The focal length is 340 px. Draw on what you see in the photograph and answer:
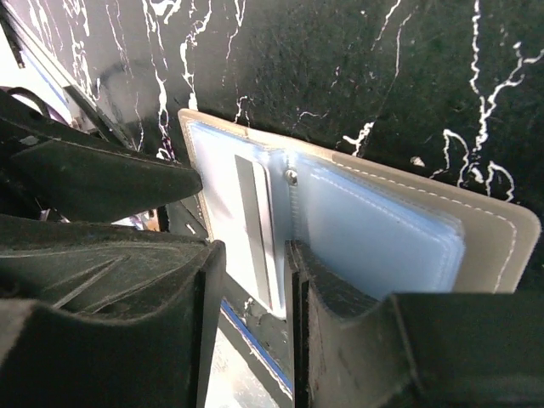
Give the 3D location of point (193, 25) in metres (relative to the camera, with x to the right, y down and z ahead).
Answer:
(-0.034, -0.078, 0.142)

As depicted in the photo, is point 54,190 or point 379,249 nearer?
point 379,249

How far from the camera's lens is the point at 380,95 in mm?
92

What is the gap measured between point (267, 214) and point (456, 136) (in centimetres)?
7.7

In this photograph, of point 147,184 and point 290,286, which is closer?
point 290,286

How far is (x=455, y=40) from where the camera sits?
7.3cm

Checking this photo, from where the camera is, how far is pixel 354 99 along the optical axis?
0.326ft

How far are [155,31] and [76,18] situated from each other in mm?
127

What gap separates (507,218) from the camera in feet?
0.259

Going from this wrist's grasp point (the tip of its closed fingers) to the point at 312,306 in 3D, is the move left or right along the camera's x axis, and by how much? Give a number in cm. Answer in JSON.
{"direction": "right", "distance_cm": 1.7}

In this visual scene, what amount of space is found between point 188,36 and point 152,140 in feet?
0.344

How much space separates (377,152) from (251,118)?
60 millimetres

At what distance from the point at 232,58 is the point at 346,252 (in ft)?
0.286

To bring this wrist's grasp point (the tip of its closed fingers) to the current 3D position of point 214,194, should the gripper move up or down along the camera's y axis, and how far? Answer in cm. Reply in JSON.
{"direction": "up", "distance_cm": 2.3}

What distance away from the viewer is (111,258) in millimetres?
133

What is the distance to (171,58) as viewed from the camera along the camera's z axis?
0.168m

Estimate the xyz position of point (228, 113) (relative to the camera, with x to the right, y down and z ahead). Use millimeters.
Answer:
(-20, -43, 152)

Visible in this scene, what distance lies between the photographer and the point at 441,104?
0.081 m

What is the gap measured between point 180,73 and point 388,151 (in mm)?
119

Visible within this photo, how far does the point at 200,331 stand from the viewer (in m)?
0.091

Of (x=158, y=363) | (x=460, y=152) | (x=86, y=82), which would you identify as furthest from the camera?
(x=86, y=82)

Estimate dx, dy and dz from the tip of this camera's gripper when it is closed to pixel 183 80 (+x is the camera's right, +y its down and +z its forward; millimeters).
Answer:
(-37, -81, 20)

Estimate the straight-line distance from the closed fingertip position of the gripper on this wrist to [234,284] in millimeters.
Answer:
110

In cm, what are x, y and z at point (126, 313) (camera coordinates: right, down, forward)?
(-3.0, 2.1, 6.7)

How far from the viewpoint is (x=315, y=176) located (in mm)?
115

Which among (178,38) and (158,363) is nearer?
(158,363)

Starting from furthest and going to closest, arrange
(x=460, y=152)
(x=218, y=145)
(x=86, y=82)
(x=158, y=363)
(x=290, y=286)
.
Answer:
(x=86, y=82) → (x=218, y=145) → (x=290, y=286) → (x=460, y=152) → (x=158, y=363)
